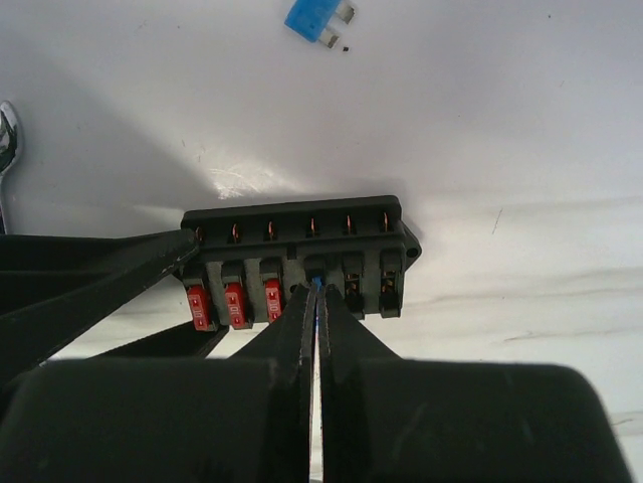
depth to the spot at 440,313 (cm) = 21.2
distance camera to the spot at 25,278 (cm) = 12.7
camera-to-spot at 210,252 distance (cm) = 15.7
